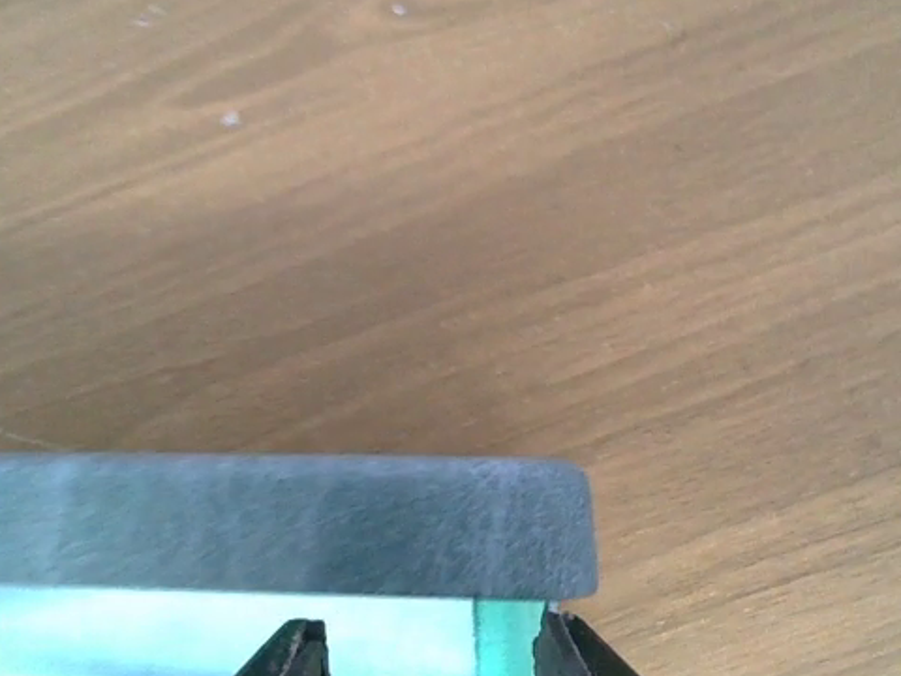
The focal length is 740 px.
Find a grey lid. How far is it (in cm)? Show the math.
Position in the image: (440, 526)
Opposite edges: (209, 589), (212, 455)
Size in the image = sqrt((212 - 209)^2 + (589 - 455)^2) = 134 px
True size: about 1.6 cm
Distance = focal length * true size / size in the image = 740 * 1.6 / 134 = 8.8 cm
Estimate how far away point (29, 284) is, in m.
0.190
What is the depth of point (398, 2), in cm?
18.9
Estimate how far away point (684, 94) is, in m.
0.178
